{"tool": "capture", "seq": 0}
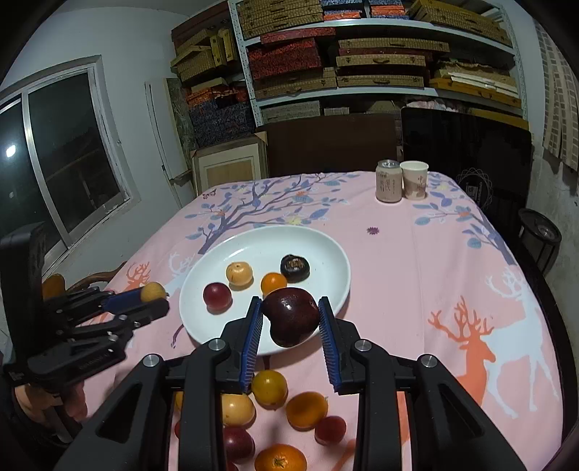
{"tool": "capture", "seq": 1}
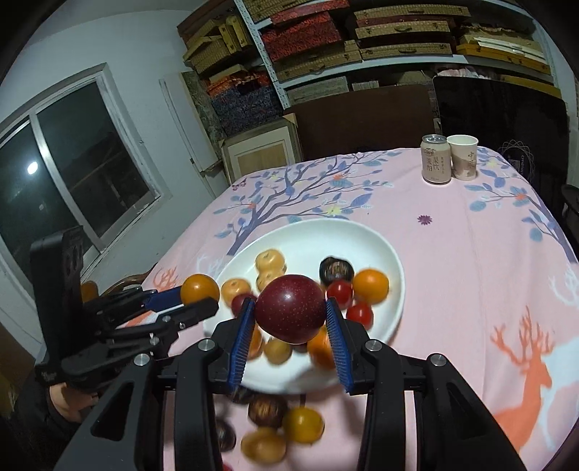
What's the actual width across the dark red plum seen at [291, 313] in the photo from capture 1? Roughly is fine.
In reality, the dark red plum seen at [291, 313] in the photo from capture 1 is 36 millimetres wide.
